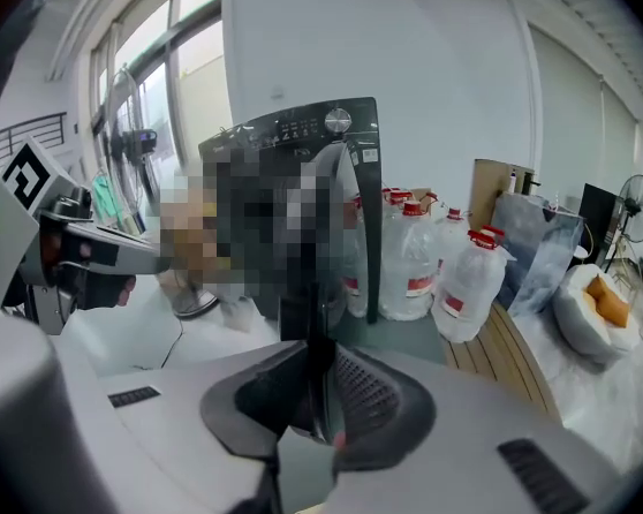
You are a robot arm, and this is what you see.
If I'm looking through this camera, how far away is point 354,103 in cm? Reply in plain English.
Close to 36.7 cm.
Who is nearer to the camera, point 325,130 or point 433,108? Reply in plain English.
The nearer one is point 325,130.
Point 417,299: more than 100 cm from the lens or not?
No
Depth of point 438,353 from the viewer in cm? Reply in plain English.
Depth: 62.7 cm.
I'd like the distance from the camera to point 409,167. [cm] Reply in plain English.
That's 108.1 cm.
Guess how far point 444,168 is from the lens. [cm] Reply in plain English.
I'd estimate 102.9 cm.
